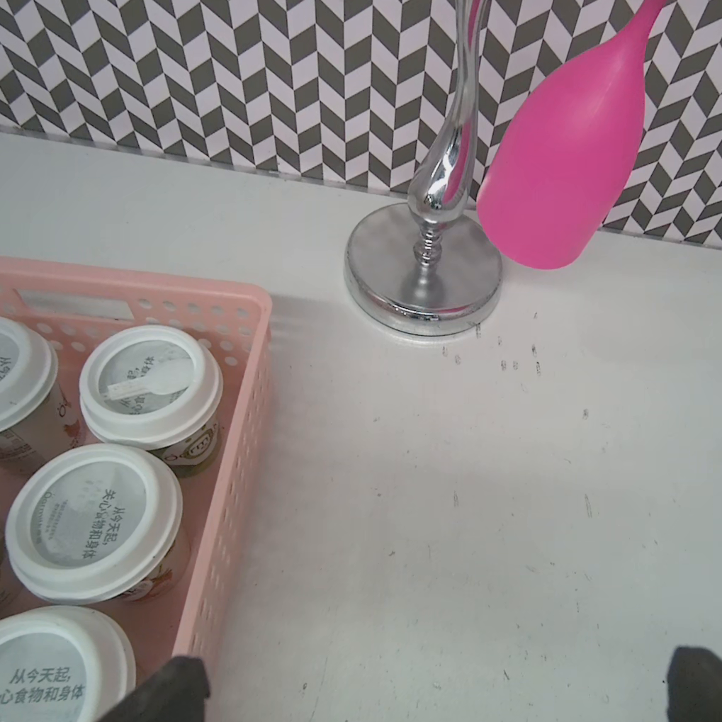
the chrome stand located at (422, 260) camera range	428 mm
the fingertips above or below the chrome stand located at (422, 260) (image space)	below
